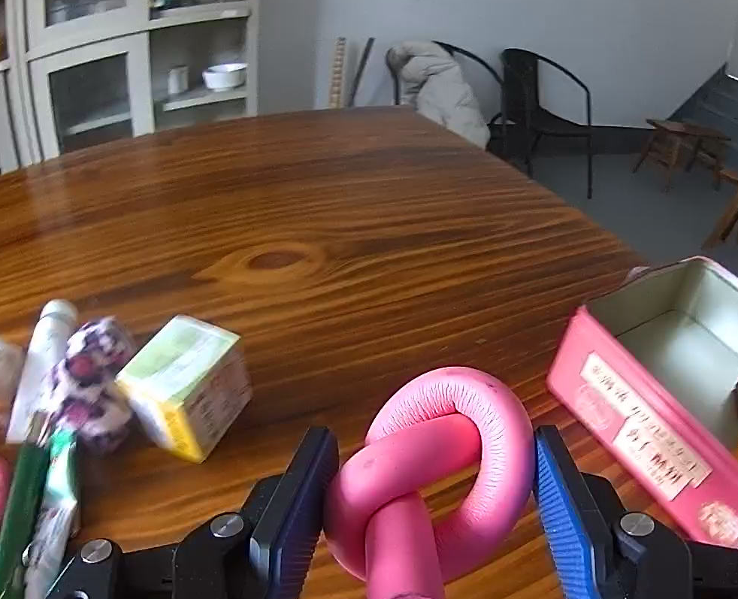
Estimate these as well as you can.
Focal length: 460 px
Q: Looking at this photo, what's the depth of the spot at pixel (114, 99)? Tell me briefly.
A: The camera is 1.36 meters from the spot at pixel (114, 99).
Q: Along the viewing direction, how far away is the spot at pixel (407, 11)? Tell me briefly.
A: I'd say 1.88 meters.
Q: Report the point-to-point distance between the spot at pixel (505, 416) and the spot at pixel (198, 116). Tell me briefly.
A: About 1.80 meters apart.
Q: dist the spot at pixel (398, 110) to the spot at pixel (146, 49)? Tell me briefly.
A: 1.06 meters or so.
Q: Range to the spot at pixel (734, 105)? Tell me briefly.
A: About 2.89 meters from the camera.
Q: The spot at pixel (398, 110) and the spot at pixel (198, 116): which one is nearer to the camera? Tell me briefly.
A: The spot at pixel (398, 110) is in front.
